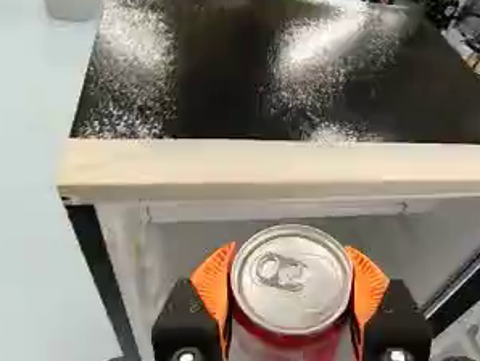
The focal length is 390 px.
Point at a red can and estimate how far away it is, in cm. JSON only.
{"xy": [292, 271], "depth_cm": 16.1}
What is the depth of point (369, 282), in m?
0.159
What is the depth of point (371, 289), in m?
0.155
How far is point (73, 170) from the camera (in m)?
0.284
